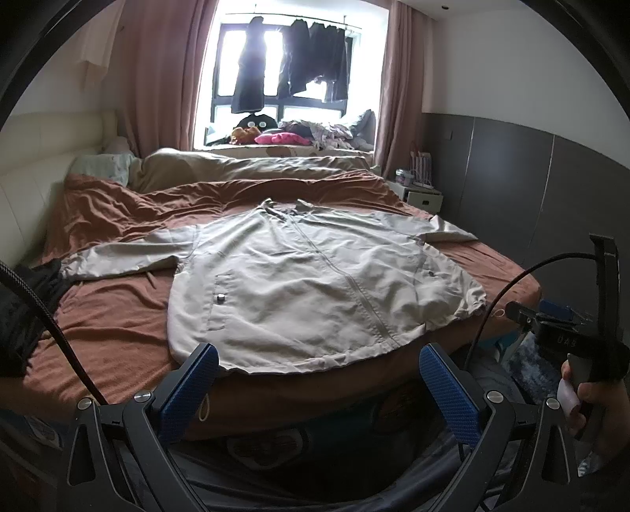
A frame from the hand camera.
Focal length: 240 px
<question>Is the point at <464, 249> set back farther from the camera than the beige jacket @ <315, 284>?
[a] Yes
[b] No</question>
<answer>[a]</answer>
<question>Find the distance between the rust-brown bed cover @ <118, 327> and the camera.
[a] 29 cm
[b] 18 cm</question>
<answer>[a]</answer>
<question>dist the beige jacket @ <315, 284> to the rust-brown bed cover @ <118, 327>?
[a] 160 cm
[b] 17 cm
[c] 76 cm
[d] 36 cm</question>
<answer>[d]</answer>
